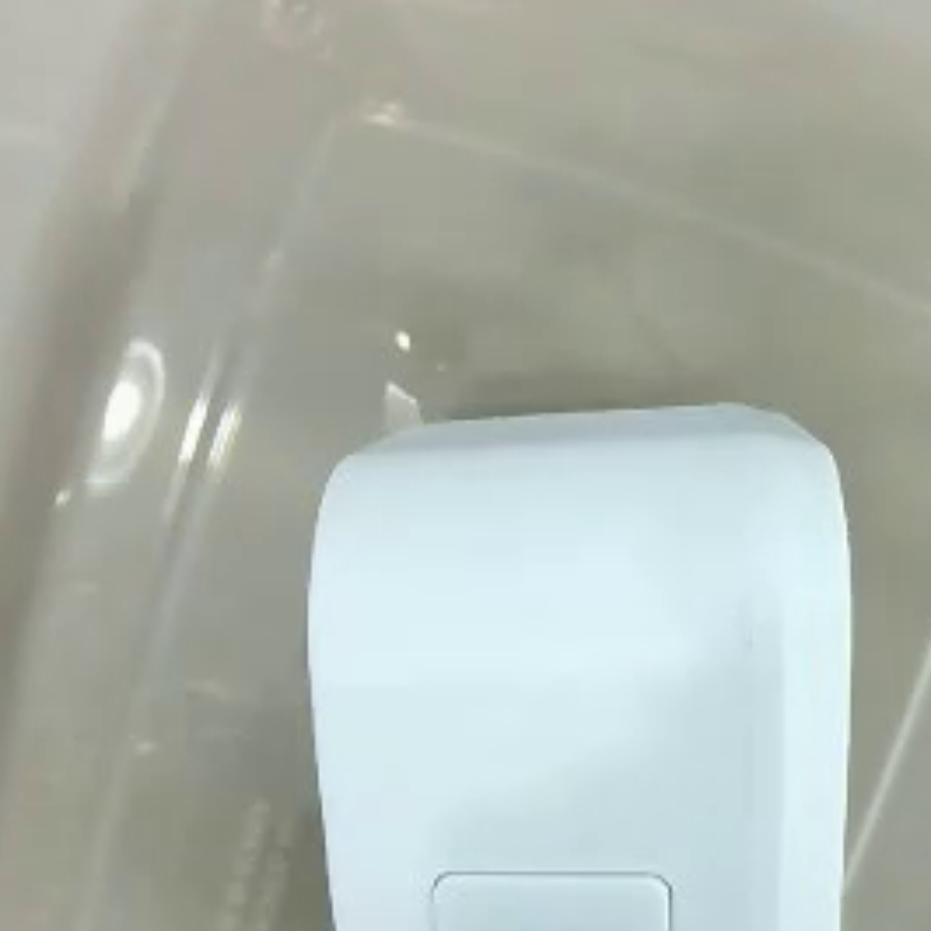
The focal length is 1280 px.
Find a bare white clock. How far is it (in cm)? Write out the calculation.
Position in the image: (579, 705)
Endpoints: (330, 901), (838, 901)
Size in pixels = 838 − 330 = 508 px
Physical size ≈ 4.1 cm
Distance = focal length × physical size ÷ size in pixels = 1280 × 4.1 ÷ 508 = 10.3 cm
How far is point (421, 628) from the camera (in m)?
0.10
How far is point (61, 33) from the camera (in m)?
0.14
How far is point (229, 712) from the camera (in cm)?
18.7
